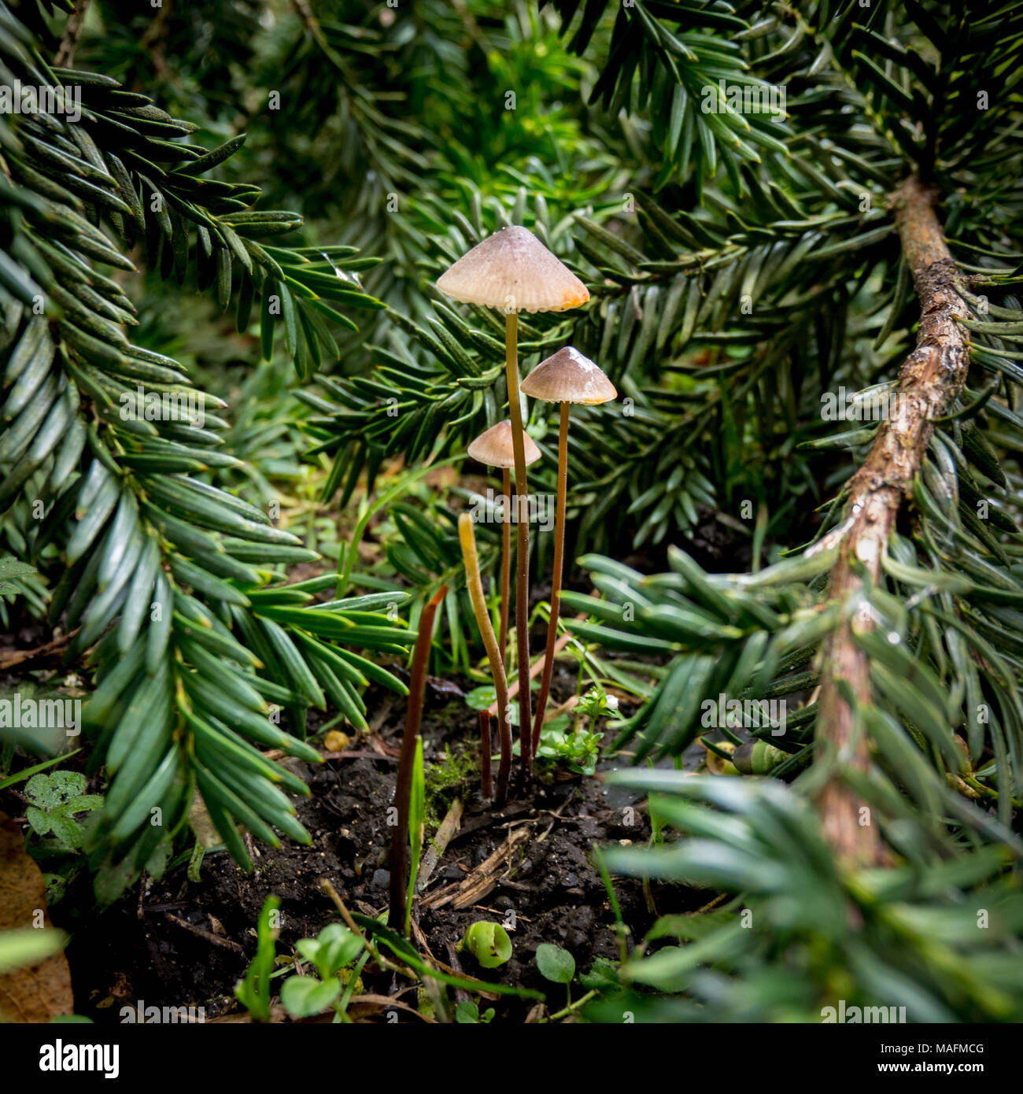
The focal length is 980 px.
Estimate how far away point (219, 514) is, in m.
0.11
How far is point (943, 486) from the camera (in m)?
0.12
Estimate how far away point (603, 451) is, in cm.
19.5
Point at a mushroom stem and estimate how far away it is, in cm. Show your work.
Location: (521, 532)
Endpoints: (511, 312), (527, 774)
Apparent size = √((527 - 511)² + (774 - 312)²) = 462 px
True size ≈ 7.1 cm
Depth = focal length × true size / apparent size = 980 × 7.1 / 462 = 15.1 cm
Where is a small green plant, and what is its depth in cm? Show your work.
Location: (260, 965)
Endpoints: (252, 1018), (271, 896)
Apparent size = √((271 - 252)² + (1018 - 896)²) = 123 px
True size ≈ 1.5 cm
Depth = focal length × true size / apparent size = 980 × 1.5 / 123 = 12.0 cm
